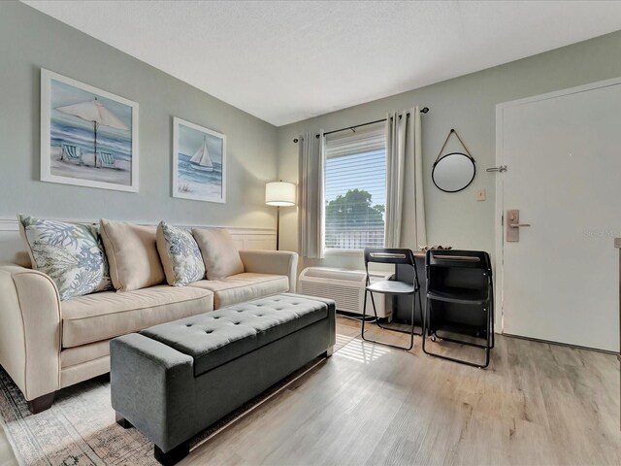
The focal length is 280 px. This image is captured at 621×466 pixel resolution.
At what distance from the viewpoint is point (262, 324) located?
143 centimetres

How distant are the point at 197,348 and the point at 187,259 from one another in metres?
1.29

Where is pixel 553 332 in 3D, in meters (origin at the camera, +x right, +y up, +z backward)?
(1.96, -0.80, -2.26)

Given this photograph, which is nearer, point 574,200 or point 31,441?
point 31,441

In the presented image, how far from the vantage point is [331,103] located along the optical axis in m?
3.31

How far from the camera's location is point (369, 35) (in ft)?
7.05

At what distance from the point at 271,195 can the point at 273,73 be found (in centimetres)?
137

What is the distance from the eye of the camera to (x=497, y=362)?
6.29 feet

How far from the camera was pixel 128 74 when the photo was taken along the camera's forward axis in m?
2.41

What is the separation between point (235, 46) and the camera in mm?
2287

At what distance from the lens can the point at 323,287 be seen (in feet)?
10.1

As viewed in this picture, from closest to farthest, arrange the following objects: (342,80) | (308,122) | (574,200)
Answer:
(574,200), (342,80), (308,122)

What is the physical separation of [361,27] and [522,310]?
2621mm

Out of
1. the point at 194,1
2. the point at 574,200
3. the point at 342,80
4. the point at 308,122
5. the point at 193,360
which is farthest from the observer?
the point at 308,122

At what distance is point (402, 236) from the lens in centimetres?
293

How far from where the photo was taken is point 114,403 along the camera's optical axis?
121 cm

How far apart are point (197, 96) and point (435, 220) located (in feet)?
9.18

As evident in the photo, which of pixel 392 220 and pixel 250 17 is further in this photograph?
pixel 392 220

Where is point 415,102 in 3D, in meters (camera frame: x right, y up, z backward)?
(1.11, 1.37, -2.94)

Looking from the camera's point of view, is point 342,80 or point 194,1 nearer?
point 194,1

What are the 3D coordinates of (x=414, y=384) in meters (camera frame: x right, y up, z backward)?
(0.60, -0.87, -1.61)

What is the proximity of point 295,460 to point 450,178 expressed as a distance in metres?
2.59

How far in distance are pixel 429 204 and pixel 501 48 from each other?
4.54ft
